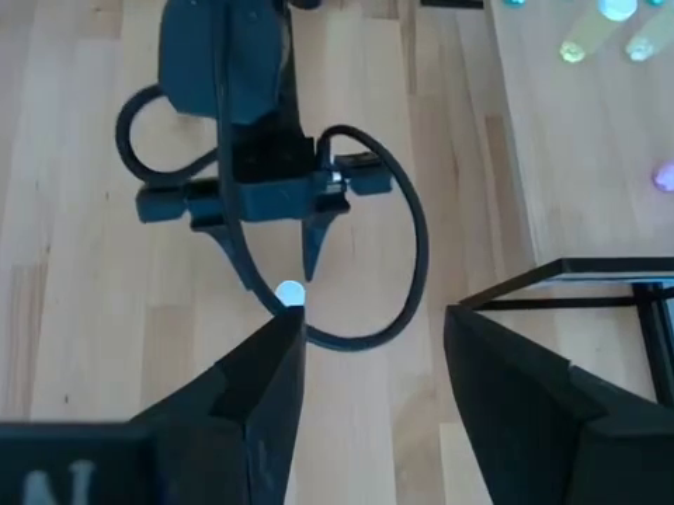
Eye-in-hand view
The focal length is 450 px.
To point right at the yellow bottle seen at <655, 35>, I need to shift 0.271 m to the right and 0.093 m up.
In the gripper's forward direction, the gap from the tips to the yellow bottle seen at <655, 35> measures 0.325 m.
